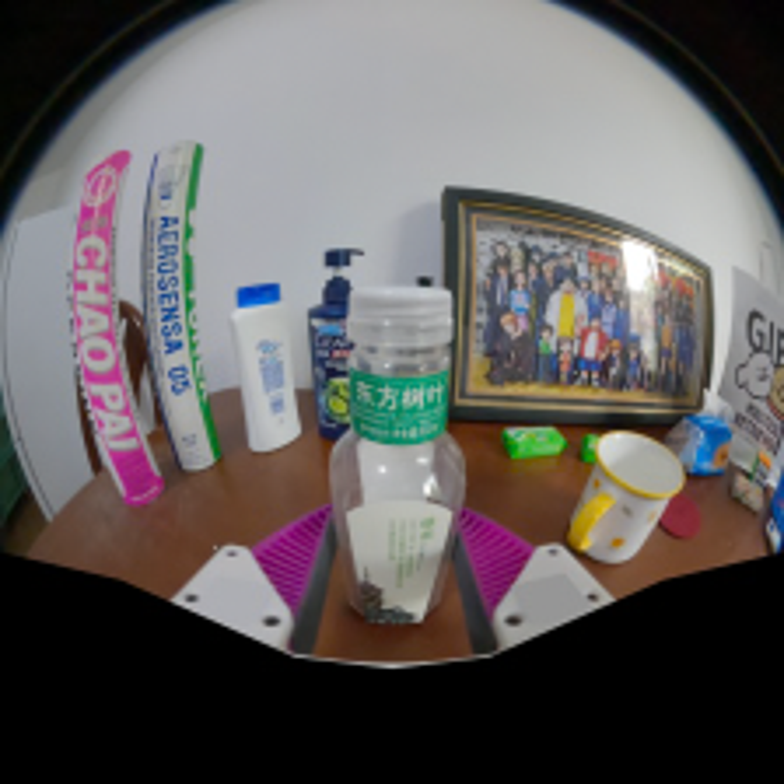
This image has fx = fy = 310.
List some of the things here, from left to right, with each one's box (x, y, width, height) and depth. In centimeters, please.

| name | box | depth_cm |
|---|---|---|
| white bottle blue cap | [238, 284, 42, 24] | 30.8 |
| dark blue pump bottle | [308, 248, 56, 193] | 33.1 |
| framed group photo | [441, 189, 273, 235] | 39.3 |
| green small packet | [500, 427, 67, 31] | 34.5 |
| white yellow mug | [567, 430, 119, 134] | 21.5 |

